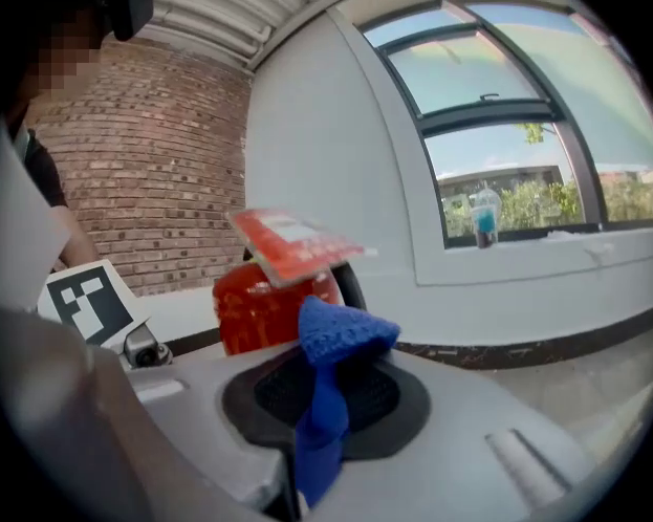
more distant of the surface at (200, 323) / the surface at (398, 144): The surface at (200, 323)
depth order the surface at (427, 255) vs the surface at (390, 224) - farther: The surface at (390, 224)
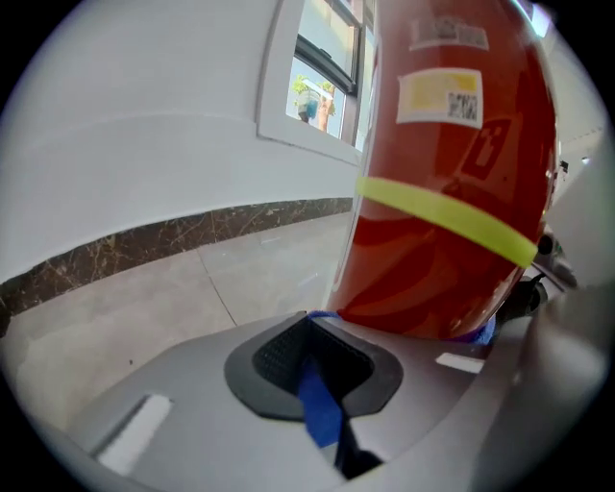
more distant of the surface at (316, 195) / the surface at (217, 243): The surface at (316, 195)
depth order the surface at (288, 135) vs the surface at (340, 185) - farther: The surface at (340, 185)
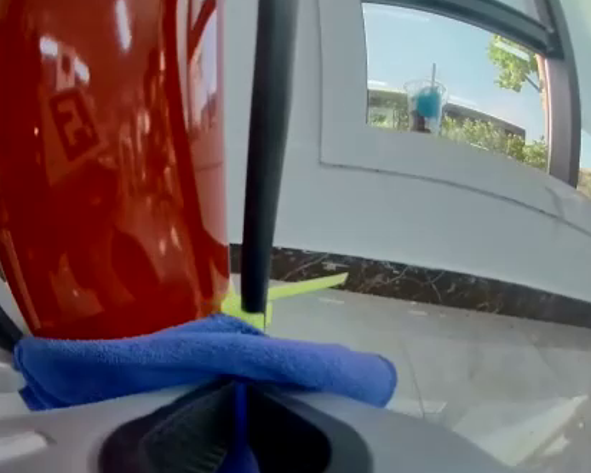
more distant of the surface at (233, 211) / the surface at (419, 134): The surface at (233, 211)
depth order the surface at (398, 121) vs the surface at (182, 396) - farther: The surface at (398, 121)
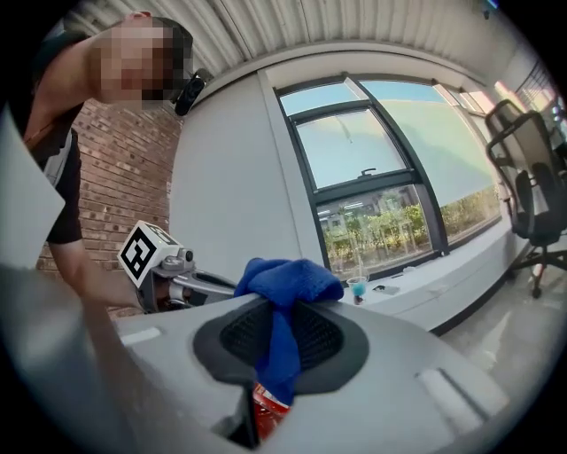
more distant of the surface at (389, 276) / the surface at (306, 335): The surface at (389, 276)
